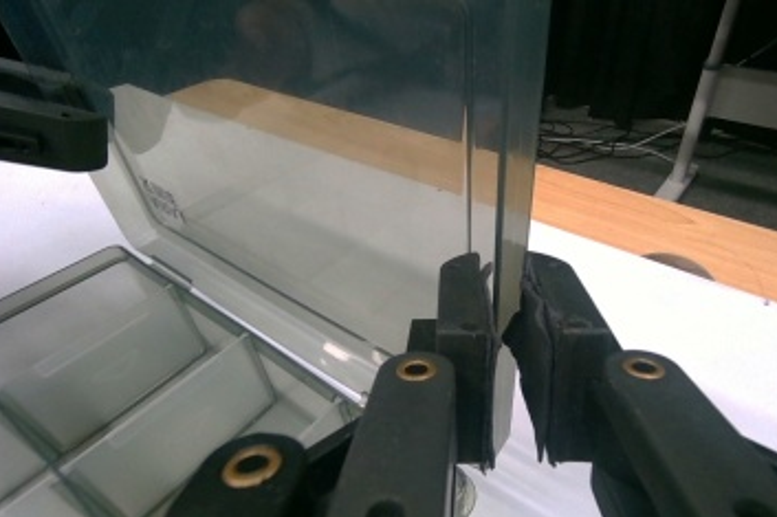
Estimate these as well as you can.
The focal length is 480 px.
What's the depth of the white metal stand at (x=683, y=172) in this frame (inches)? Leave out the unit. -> 59.5
